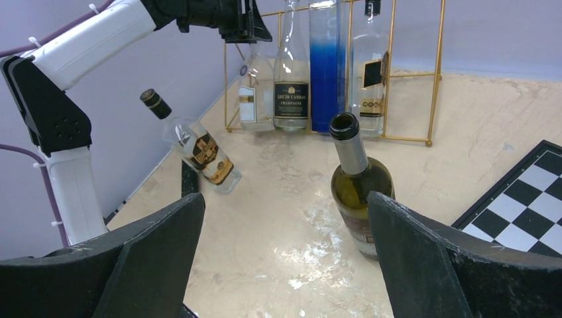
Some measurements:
i wonder if the black cap at (x=344, y=122) is wider than 1.2 cm
Yes or no? yes
Quick check: width of the black label at (x=291, y=92) in centimetres? 7.5 cm
How far does the camera sit from the rack in centimetres? 58.5 cm
Checking: how far is the black label at (x=291, y=92) from my camera right now in centimetres? 62.3 cm
